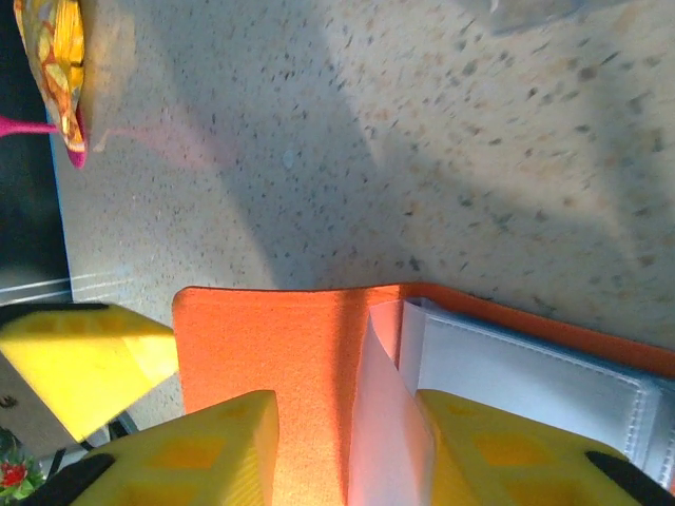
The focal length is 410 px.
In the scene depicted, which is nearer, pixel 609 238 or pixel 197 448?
pixel 197 448

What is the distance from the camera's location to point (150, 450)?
6.6 centimetres

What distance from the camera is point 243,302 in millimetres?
122

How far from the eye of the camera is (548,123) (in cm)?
9.7

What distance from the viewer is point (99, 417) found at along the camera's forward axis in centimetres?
16.6

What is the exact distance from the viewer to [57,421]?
16.0 cm

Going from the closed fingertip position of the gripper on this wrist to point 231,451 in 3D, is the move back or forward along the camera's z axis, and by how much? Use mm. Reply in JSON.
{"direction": "back", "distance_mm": 28}

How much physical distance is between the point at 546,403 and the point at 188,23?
0.232 m

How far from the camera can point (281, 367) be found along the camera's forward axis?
0.129 m

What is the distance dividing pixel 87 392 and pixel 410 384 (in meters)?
0.124

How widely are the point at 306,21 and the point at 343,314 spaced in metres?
0.107

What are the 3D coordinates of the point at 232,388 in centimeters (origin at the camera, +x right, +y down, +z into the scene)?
(-3.4, 4.2, 13.0)

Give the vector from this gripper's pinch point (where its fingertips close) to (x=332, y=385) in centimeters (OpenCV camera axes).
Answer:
(-0.3, 0.7, 4.0)

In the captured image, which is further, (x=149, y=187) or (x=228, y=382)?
(x=149, y=187)

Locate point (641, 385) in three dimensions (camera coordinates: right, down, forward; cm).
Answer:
(6.4, 2.7, 8.6)

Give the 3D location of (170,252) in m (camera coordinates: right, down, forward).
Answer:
(-0.113, -0.003, 0.277)

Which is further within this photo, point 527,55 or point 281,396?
point 281,396

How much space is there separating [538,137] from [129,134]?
287mm

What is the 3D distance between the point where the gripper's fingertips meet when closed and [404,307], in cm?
4.5

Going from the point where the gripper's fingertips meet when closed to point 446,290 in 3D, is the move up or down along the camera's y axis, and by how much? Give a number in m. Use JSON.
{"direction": "up", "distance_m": 0.025}

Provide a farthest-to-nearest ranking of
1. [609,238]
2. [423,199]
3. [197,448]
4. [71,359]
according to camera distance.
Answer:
1. [71,359]
2. [423,199]
3. [609,238]
4. [197,448]

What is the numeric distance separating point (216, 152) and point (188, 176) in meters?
0.038

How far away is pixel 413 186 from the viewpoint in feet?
0.420

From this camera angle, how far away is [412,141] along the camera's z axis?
0.126m

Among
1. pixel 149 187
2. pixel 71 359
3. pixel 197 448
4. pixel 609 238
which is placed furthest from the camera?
pixel 149 187

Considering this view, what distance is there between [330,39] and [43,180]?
557 mm

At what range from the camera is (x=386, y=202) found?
0.450 ft
